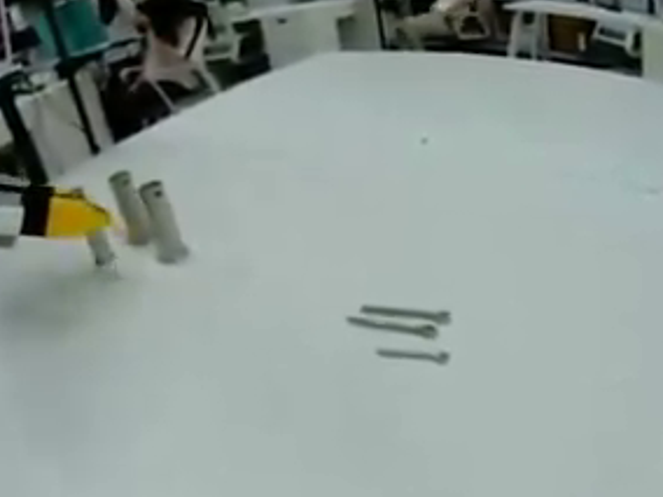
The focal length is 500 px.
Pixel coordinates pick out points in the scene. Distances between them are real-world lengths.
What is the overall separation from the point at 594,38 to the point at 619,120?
4.34 meters

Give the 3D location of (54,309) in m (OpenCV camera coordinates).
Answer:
(-0.214, 0.043, 0.341)

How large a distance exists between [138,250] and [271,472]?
0.26 meters

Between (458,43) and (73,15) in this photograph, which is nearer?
(73,15)

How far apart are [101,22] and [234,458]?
6.633 feet

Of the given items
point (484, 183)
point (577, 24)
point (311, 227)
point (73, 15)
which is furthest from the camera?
point (577, 24)

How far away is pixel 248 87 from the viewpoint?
0.93 meters

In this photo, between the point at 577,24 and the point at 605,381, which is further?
the point at 577,24

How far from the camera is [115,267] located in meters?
0.38

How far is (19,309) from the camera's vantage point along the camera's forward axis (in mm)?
348

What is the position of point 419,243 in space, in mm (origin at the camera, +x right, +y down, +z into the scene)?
(64, -4, 357)

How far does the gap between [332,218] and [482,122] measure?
0.977 feet

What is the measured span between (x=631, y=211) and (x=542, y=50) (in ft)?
15.77

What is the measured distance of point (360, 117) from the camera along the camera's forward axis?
0.65 meters

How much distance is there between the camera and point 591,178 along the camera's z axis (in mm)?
432

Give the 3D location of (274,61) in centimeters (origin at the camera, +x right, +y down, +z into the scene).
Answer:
(-38.3, -145.0, 362.4)

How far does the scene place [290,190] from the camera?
465 mm

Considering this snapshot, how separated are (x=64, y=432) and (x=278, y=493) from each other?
13.1 cm

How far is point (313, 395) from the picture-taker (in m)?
0.24

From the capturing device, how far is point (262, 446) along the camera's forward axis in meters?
0.22

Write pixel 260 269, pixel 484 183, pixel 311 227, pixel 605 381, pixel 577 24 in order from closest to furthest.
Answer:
pixel 605 381 < pixel 260 269 < pixel 311 227 < pixel 484 183 < pixel 577 24

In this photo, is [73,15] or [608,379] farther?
[73,15]

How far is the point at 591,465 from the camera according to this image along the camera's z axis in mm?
186
